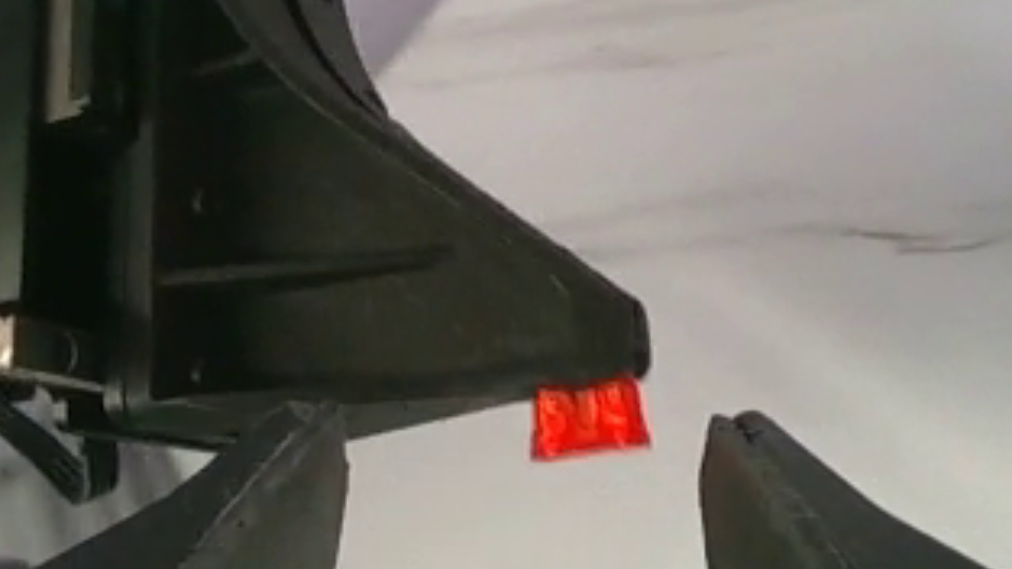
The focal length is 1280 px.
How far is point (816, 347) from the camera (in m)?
0.407
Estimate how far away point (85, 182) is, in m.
0.221
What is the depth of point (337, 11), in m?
0.262
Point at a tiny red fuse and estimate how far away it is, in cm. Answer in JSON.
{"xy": [577, 421], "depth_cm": 19.5}
